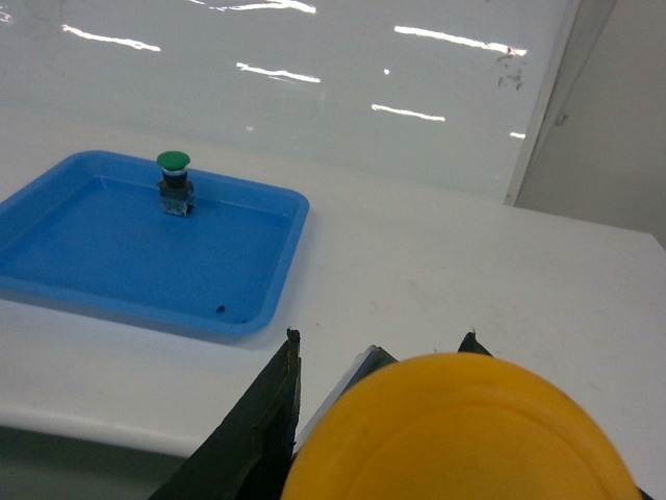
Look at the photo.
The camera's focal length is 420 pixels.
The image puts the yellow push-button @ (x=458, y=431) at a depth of 2.6in.
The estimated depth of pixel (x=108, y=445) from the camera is 13.0in.
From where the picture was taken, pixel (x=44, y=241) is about 18.2in away.
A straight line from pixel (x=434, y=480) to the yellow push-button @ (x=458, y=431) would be 0.3in long.
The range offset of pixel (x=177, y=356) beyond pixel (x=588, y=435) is 12.3in.
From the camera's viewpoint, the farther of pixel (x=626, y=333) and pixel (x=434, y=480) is pixel (x=626, y=333).
